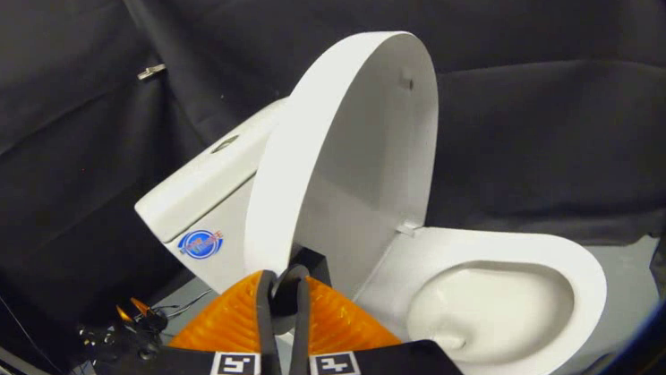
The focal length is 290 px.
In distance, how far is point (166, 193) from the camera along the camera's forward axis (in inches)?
11.78

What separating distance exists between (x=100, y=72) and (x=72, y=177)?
45.5 cm

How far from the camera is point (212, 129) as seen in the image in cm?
103.8

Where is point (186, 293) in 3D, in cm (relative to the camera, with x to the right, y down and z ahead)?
(-59.2, 53.4, 106.0)

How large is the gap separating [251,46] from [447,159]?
2.172 feet

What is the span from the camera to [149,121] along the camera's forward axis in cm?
91.4

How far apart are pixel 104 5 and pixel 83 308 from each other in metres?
1.398

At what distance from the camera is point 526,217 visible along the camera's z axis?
0.701 m

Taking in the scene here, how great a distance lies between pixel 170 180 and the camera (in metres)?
0.322

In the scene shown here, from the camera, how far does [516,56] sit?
45.0 cm

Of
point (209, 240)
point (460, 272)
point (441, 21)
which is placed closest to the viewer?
point (209, 240)

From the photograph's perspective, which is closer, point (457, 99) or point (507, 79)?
point (507, 79)

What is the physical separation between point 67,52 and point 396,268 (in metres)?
1.238

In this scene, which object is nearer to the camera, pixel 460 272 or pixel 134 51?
pixel 460 272

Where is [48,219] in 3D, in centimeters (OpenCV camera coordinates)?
(-92.5, 16.4, 62.7)

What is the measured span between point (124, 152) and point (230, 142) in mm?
771

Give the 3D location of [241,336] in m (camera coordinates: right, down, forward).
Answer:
(-0.030, 0.062, 0.088)

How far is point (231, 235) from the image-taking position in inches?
13.32

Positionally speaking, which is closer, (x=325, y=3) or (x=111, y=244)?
(x=325, y=3)

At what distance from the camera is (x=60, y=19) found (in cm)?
53.5

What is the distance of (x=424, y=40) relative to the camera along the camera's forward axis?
1.724 ft

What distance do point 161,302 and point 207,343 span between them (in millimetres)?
1278

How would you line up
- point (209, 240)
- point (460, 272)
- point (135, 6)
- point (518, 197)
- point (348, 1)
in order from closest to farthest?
point (209, 240) → point (460, 272) → point (348, 1) → point (518, 197) → point (135, 6)
